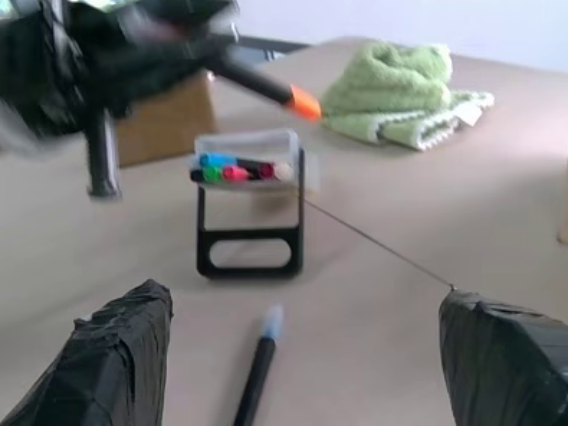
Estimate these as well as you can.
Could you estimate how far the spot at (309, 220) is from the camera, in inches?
18.7 in
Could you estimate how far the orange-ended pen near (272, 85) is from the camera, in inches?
12.8 in
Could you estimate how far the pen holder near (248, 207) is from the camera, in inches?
20.3 in
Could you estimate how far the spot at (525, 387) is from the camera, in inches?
2.7 in
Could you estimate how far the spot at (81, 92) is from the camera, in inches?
10.3 in
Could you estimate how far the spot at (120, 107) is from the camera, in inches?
10.7 in
